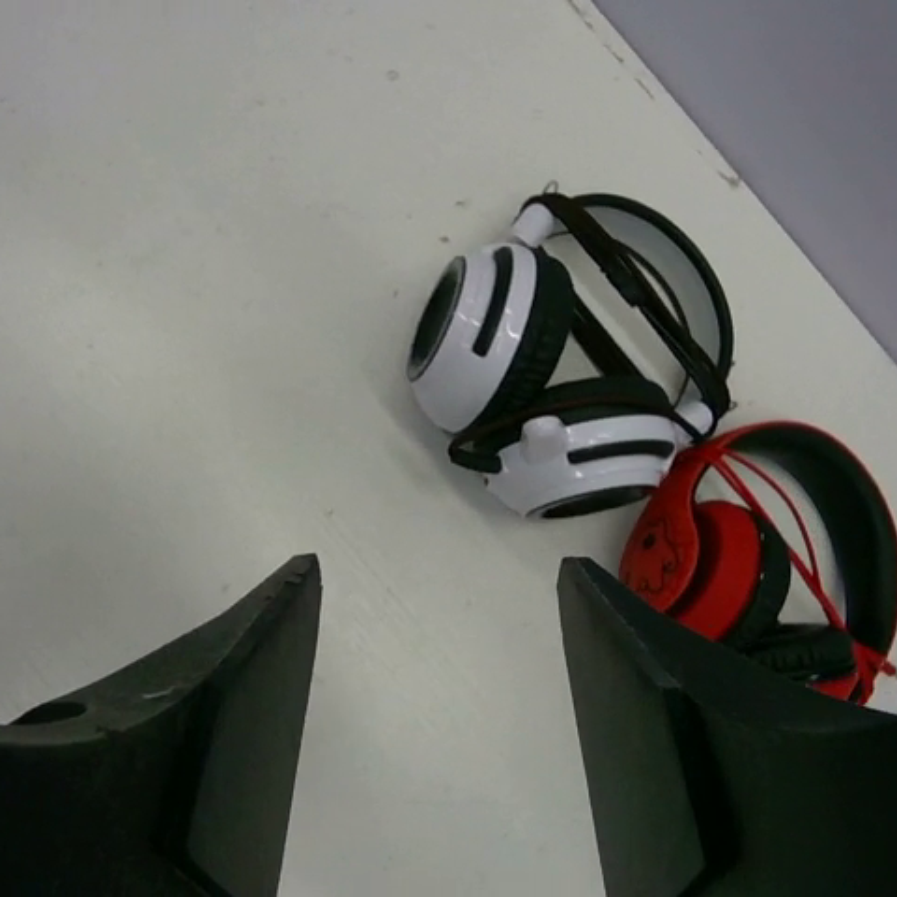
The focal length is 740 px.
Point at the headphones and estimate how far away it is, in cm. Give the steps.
Pixel: (570, 449)
Endpoints: (476, 253), (673, 455)
Span in the image = √((673 - 476)² + (455 - 253)²) = 282 px
Actual span ≈ 13.4 cm
Distance = focal length × actual span / span in the image = 740 × 13.4 / 282 = 35.2 cm
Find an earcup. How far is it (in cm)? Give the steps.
Pixel: (548, 322)
Endpoints: (507, 414), (562, 265)
Span in the image = √((562 - 507)² + (414 - 265)²) = 159 px
Actual span ≈ 7.5 cm
Distance = focal length × actual span / span in the image = 740 × 7.5 / 159 = 34.9 cm
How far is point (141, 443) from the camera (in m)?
0.363
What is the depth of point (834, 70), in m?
0.416
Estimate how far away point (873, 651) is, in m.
0.399
